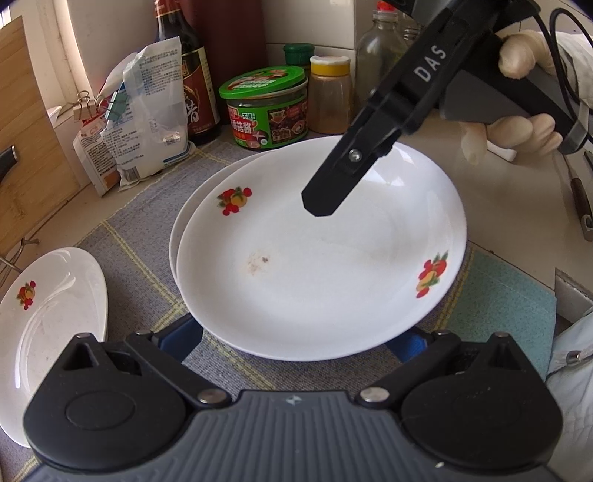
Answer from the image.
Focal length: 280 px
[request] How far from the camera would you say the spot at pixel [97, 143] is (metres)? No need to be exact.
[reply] 0.25m or so.
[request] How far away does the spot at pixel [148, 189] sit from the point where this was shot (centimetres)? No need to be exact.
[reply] Looks like 27cm.
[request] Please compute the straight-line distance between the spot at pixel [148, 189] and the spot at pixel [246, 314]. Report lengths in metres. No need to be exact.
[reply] Close to 0.21m.
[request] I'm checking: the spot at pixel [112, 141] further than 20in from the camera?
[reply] No.
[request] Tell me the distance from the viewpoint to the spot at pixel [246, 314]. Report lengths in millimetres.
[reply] 139mm or so.
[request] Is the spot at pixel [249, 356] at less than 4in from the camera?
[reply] No.
